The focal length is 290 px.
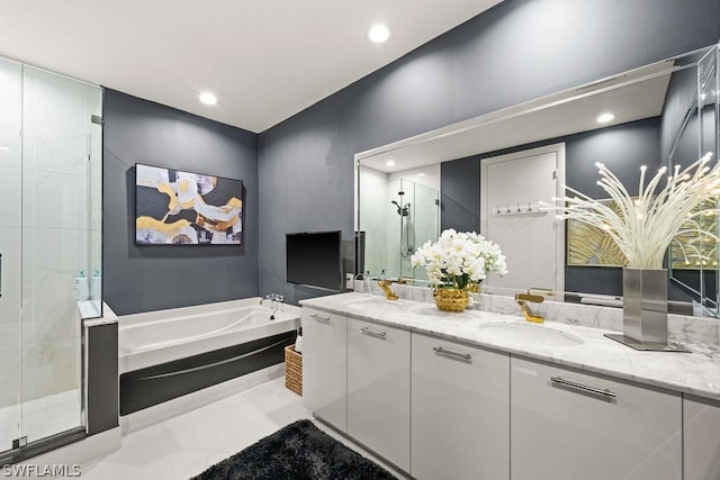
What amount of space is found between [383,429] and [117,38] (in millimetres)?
3199

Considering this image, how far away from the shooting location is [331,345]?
1.99m

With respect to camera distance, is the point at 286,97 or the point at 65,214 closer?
the point at 65,214

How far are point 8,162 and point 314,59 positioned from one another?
7.75 ft

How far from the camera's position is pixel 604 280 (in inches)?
57.1

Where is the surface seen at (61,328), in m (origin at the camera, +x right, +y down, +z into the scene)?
(-2.43, 0.72, 2.36)

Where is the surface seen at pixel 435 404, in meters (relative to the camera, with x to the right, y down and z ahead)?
(0.37, 0.81, 1.43)

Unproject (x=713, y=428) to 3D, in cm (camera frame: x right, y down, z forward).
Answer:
(101, 54, 83)

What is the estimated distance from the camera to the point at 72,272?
244cm

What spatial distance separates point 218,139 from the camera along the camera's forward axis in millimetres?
3514

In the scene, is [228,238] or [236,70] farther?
[228,238]

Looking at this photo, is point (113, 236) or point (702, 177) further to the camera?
point (113, 236)

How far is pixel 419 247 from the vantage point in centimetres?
219

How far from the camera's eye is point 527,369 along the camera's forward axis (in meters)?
1.15

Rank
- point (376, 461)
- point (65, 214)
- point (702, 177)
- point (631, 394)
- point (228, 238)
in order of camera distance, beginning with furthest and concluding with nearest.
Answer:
point (228, 238) → point (65, 214) → point (376, 461) → point (702, 177) → point (631, 394)

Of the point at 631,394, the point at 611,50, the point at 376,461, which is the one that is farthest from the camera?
the point at 376,461

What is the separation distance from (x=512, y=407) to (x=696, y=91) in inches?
61.8

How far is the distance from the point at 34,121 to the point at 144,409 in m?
2.35

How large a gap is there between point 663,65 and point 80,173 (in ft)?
12.7

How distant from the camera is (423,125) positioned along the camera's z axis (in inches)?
86.0

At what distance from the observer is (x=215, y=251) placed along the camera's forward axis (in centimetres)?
347

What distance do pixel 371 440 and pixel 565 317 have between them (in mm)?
1292

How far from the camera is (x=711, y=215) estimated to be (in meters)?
1.20
